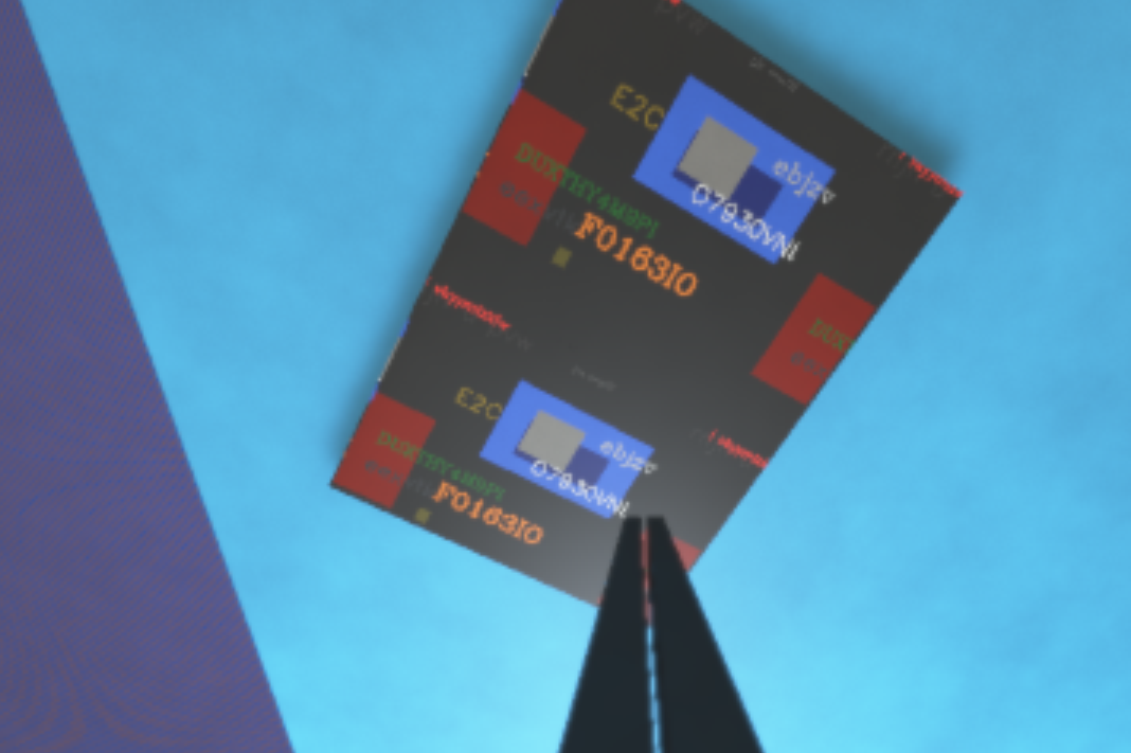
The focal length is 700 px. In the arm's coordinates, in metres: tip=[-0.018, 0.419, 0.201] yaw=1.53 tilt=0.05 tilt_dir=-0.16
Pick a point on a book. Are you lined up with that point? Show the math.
Book: at (633, 290)
Where the gripper would land: (633, 331)
Gap right in the image ≈ 0.001 m
Gap up in the image ≈ 0.015 m
Image right, in the arm's axes = (cos(yaw), sin(yaw)) = (cos(1.53), sin(1.53)) = (0.041, 0.999)
Image up, in the arm's axes = (-sin(yaw), cos(yaw)) = (-0.999, 0.041)
Move = gap right · image right + gap up · image up = 0.001 · (0.041, 0.999) + 0.015 · (-0.999, 0.041) = (-0.015, 0.002) m
Goal = tip + move = (-0.018, 0.419) + (-0.015, 0.002) = (-0.033, 0.421) m
Distance to move = √((-0.015)² + 0.002²) = 0.015 m
Lined up (within 0.02 m)? 0.015 < 0.02, so yes
